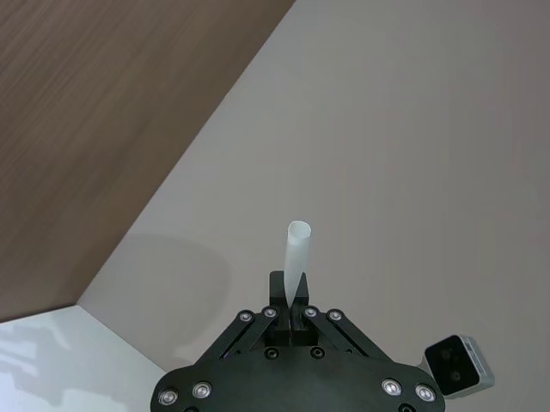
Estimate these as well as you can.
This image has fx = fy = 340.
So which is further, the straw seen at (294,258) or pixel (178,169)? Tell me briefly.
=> Pixel (178,169) is the more distant one.
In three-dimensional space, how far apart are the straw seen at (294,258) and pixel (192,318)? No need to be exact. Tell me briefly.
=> Around 65 centimeters, point to point.
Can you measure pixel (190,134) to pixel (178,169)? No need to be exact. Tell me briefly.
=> My estimate is 8 centimeters.
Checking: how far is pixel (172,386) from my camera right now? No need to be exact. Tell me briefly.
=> Estimated at 11 centimeters.
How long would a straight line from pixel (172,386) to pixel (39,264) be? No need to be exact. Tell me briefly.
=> It comes to 56 centimeters.
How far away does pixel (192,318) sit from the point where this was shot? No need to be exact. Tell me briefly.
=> Roughly 74 centimeters from the viewpoint.
